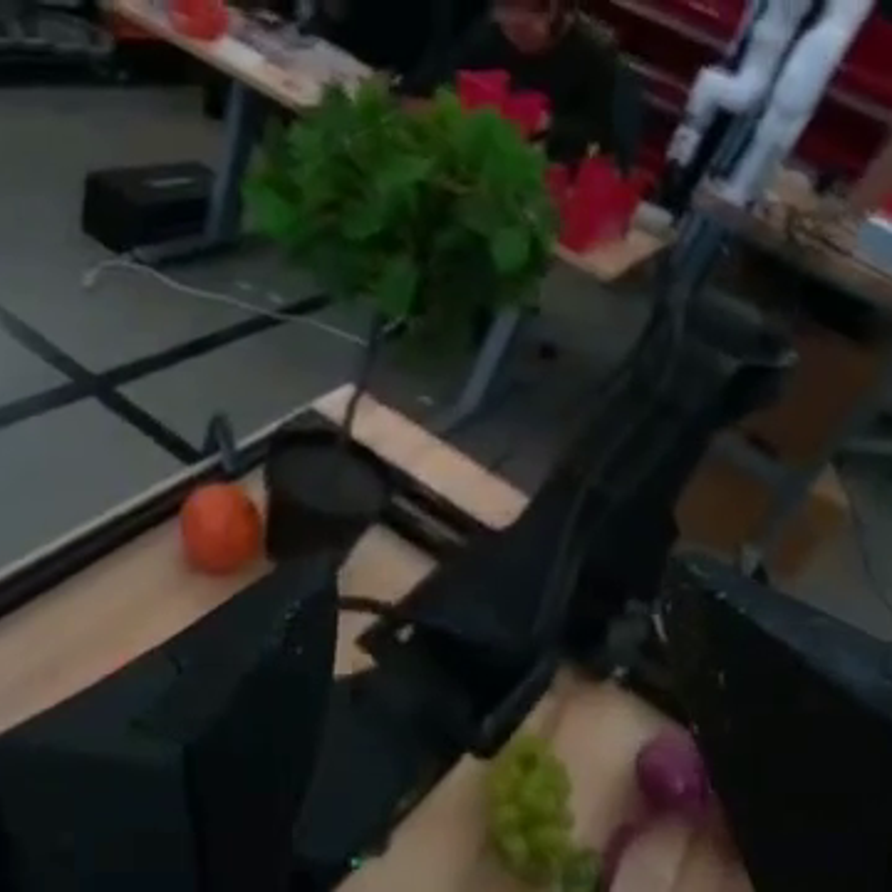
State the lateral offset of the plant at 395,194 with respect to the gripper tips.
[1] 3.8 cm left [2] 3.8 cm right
[1] 3.8 cm left
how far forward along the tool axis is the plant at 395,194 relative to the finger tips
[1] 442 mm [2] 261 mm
[1] 442 mm
